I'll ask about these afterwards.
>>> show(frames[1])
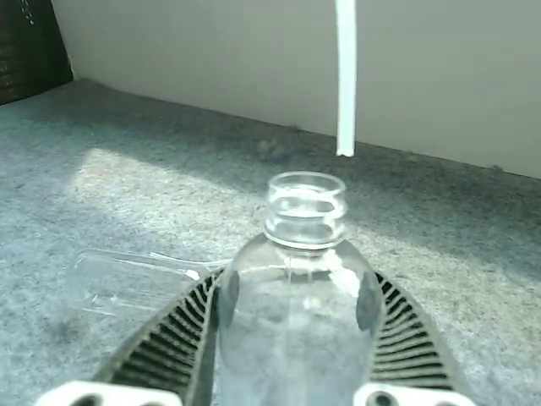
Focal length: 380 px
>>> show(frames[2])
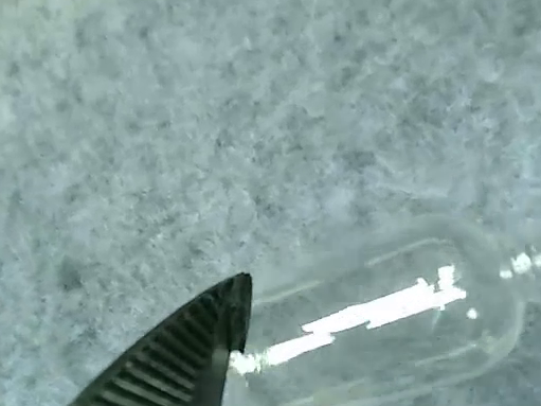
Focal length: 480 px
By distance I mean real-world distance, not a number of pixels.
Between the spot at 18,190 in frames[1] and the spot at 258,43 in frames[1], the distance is 323 mm.
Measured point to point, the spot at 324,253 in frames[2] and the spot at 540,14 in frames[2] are 85 mm apart.
